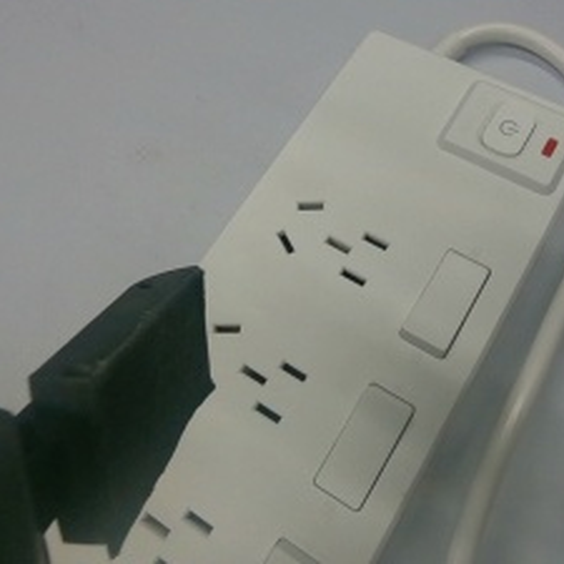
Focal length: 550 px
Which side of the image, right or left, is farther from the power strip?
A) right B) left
B)
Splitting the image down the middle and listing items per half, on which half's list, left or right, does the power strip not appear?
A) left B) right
A)
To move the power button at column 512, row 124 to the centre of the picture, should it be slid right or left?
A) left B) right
A)
